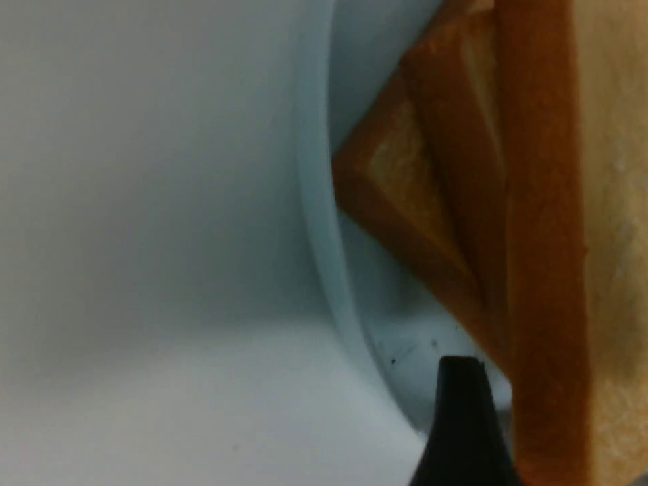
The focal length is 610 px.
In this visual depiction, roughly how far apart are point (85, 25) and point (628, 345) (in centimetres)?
12.3

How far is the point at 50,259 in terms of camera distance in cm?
10.6

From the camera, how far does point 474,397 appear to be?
0.096 meters

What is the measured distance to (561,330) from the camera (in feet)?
0.386

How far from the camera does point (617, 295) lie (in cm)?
12.3

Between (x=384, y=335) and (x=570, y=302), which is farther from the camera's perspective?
(x=384, y=335)

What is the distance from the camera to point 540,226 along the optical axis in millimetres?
120

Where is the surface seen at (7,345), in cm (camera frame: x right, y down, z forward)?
(-5.0, 1.6, 10.1)

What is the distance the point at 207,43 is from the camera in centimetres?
12.7

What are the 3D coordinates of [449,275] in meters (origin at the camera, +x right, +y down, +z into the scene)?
(0.030, 0.008, 0.144)

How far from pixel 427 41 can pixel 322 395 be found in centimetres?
8.2

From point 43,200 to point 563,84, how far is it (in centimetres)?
9.7

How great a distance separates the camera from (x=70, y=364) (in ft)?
0.350

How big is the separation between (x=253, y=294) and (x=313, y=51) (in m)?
0.055

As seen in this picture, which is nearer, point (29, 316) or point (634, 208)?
point (29, 316)

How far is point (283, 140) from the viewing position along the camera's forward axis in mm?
138

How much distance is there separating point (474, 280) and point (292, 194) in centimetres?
4.7

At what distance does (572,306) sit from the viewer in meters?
0.117

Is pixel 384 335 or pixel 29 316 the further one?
pixel 384 335

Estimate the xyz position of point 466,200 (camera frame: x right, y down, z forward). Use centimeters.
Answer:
(3.2, -1.0, 13.4)

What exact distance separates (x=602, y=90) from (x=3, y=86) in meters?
0.110
